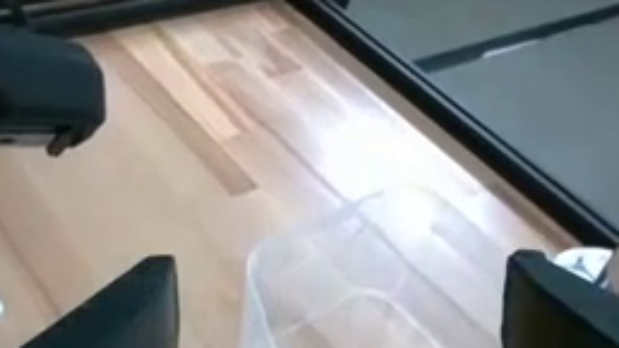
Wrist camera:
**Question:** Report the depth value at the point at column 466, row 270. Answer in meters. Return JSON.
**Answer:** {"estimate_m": 0.522}

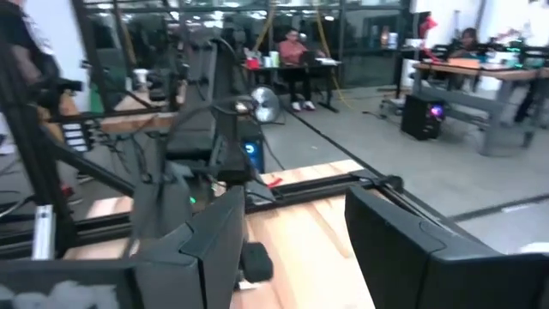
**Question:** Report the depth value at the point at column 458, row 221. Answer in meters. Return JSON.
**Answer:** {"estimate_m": 1.920}

